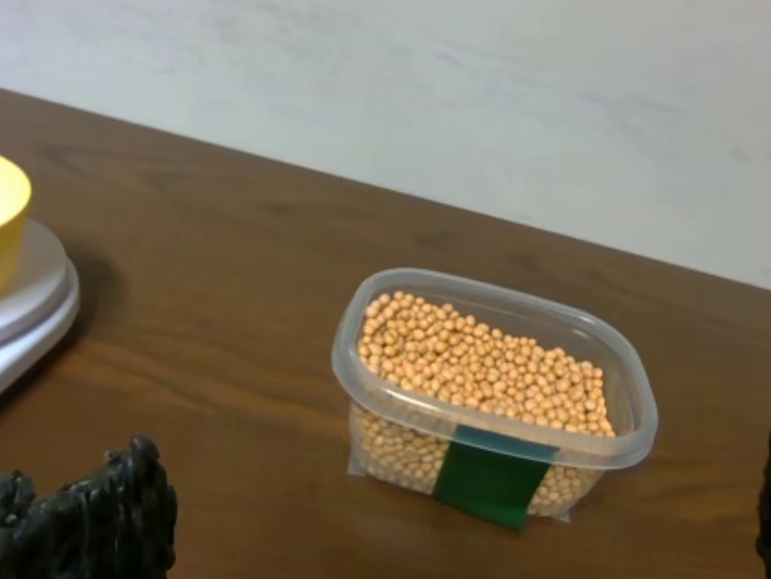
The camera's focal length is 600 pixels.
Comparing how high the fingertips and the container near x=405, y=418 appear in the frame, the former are lower.
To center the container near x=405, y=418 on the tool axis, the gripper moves 2.1 centimetres left and 8.4 centimetres down.
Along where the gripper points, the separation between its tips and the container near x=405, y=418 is 13.4 centimetres.
